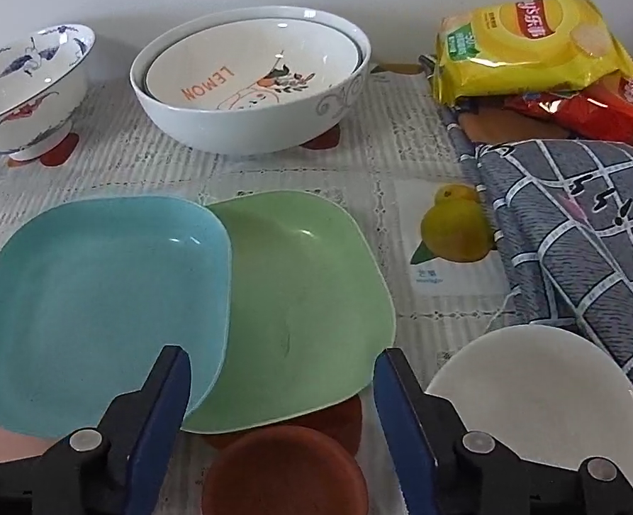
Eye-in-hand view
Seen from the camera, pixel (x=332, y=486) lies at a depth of 18 centimeters.
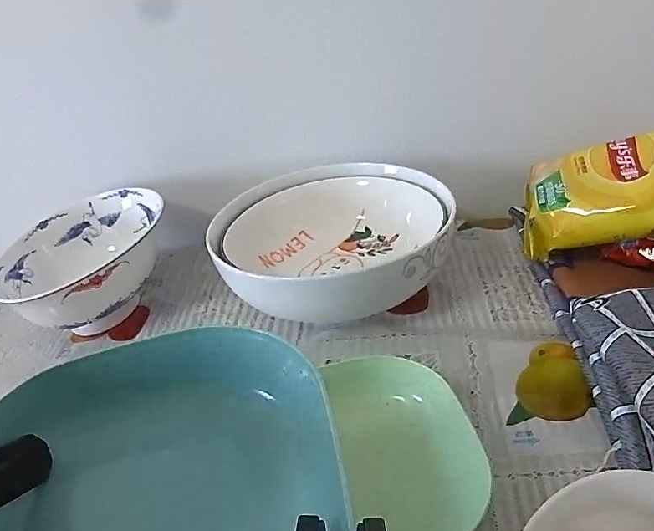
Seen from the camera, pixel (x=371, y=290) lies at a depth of 34 centimeters.
